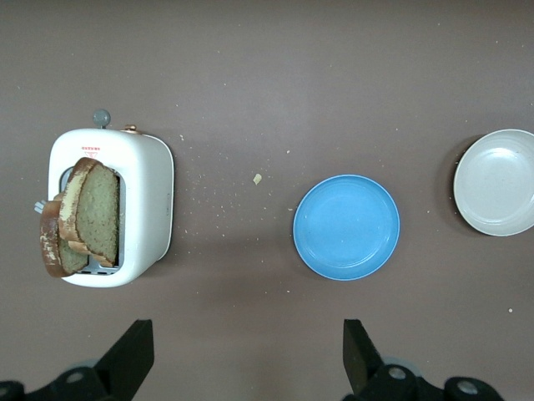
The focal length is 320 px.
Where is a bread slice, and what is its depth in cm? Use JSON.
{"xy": [88, 220], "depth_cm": 37.6}
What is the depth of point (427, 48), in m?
0.581
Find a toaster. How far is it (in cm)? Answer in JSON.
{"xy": [139, 158], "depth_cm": 44.5}
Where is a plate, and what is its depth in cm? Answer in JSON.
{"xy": [347, 223], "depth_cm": 61.3}
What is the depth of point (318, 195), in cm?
60.3
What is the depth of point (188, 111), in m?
0.583
